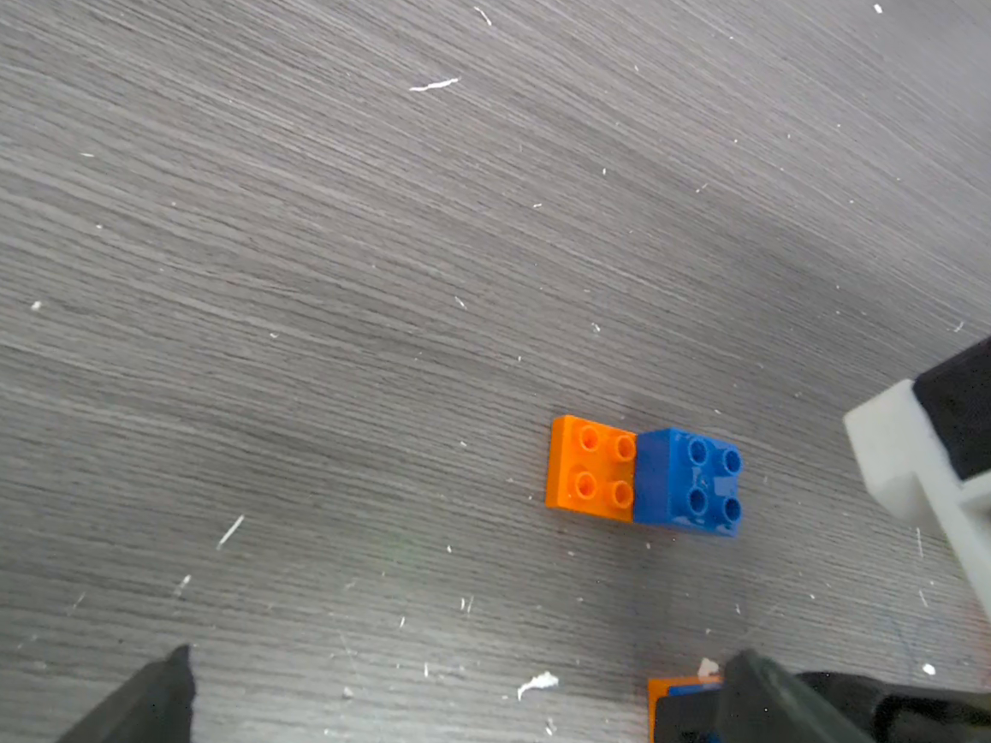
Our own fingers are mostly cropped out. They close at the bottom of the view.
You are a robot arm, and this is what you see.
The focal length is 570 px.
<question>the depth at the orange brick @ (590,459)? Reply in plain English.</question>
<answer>0.213 m or so.</answer>
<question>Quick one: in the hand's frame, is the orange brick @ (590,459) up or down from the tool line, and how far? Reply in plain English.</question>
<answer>Move 0.035 m down.</answer>
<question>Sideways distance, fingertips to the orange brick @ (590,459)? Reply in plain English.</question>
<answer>0.055 m to the right, roughly.</answer>
